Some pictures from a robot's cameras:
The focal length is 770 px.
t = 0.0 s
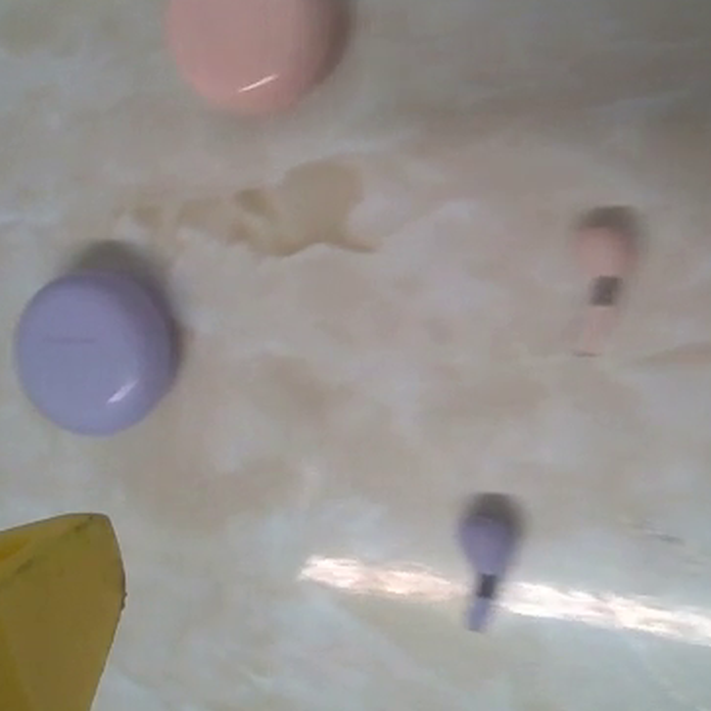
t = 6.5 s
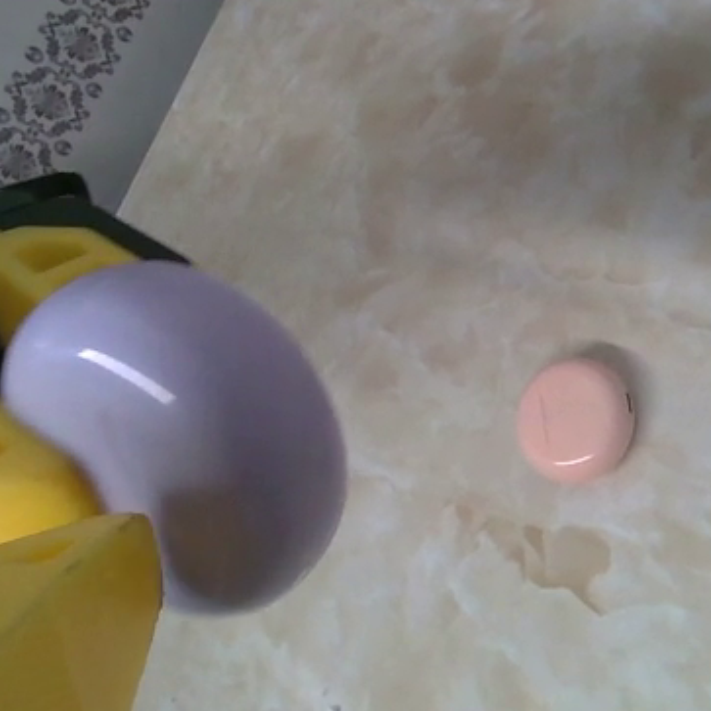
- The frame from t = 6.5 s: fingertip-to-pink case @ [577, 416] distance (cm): 21.2
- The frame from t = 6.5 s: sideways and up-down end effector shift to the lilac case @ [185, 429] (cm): 3.2 to the left; 1.7 up
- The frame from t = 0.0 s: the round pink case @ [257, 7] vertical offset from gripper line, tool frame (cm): 4.4 up
